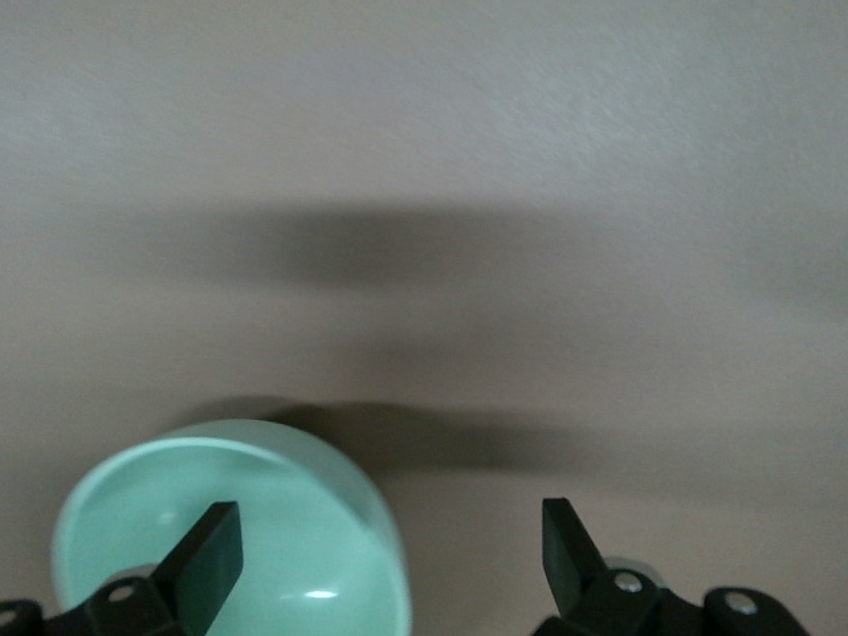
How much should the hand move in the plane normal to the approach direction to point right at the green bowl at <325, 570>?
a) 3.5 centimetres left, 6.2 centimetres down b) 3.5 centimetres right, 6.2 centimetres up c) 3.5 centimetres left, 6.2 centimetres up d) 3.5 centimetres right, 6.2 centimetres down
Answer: a
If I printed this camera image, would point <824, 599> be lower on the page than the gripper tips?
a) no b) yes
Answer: b
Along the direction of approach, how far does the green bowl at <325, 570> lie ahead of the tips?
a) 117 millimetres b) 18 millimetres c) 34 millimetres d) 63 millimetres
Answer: d
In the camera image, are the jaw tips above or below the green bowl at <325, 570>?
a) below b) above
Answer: b
